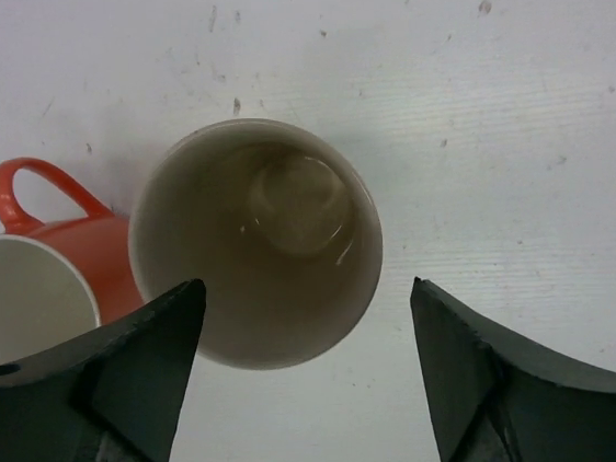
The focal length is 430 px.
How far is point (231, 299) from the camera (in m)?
0.20
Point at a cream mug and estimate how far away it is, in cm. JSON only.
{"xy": [251, 208], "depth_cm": 27.3}
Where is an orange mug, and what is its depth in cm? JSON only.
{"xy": [47, 289], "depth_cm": 22.4}
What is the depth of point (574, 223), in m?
0.28
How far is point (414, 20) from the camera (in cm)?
25.6
